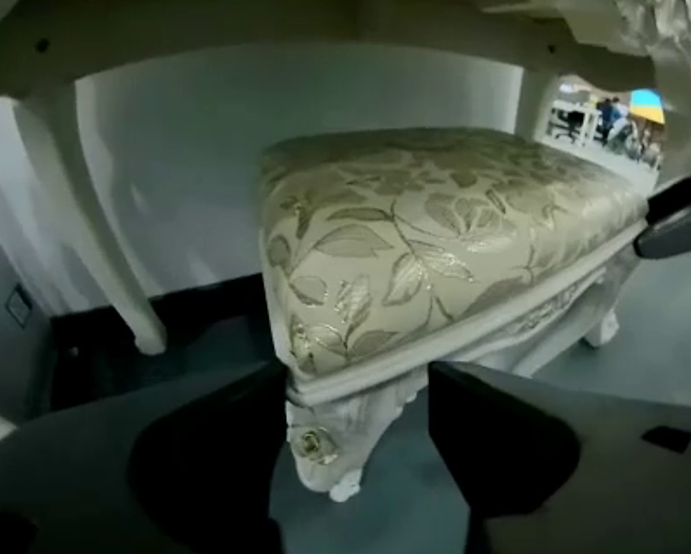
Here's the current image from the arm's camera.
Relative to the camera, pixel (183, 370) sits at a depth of 19 in.
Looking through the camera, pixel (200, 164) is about 15 in away.
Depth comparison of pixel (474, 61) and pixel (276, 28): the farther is pixel (474, 61).
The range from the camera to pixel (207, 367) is 20 in.
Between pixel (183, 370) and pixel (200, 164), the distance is 16 in.
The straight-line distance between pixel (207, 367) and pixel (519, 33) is 36 in.
